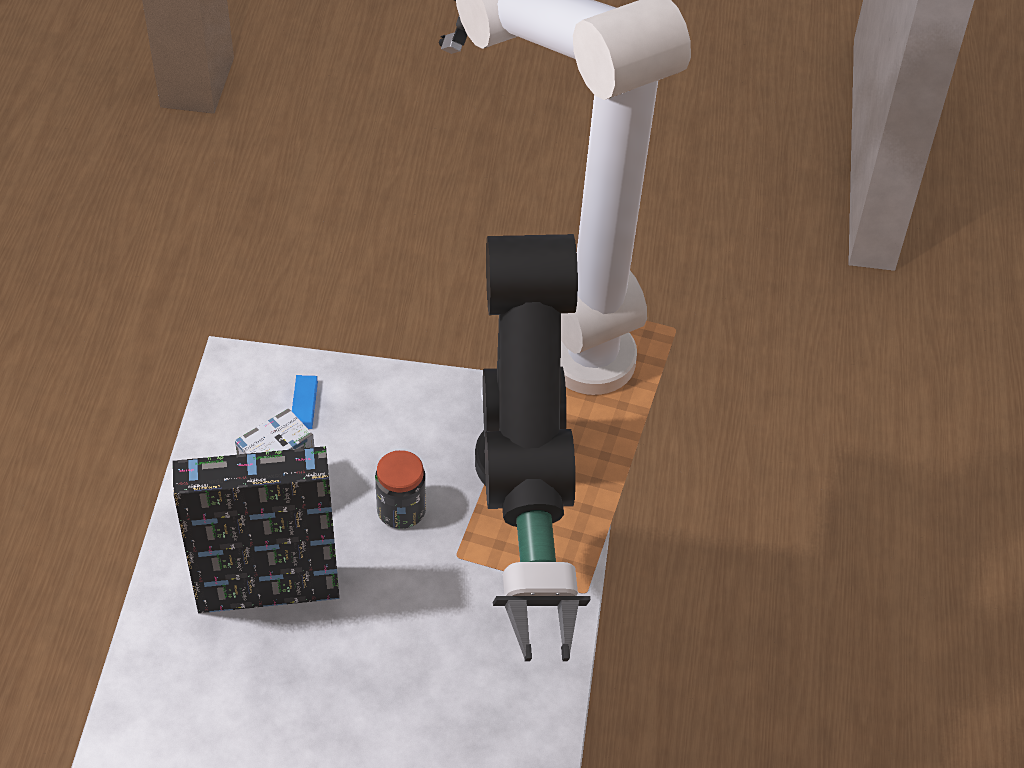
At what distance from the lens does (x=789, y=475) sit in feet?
12.591

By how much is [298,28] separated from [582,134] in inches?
32.87

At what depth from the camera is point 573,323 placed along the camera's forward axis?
270.3 centimetres

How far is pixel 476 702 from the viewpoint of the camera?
246.5 centimetres

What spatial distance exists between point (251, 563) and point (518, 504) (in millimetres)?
394

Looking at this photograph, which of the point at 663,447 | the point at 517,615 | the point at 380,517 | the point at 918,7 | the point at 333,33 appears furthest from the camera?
the point at 333,33

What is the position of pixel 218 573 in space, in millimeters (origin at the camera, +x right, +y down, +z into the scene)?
(-407, 263, 2467)

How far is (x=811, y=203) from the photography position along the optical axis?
4.354m

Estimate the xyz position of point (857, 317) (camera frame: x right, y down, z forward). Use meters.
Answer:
(0.802, -0.154, 4.127)

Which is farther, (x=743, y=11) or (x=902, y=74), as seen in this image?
(x=743, y=11)

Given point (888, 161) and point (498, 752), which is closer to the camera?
point (498, 752)

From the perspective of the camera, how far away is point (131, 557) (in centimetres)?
365.8

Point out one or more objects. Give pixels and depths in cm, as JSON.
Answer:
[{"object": "box", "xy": [257, 528], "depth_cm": 239.6}]

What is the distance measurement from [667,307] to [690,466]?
0.456 metres

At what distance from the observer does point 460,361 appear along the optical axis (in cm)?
400.9

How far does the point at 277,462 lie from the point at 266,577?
0.739ft

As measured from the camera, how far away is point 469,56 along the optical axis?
465.4 cm

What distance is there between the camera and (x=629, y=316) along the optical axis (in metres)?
2.717
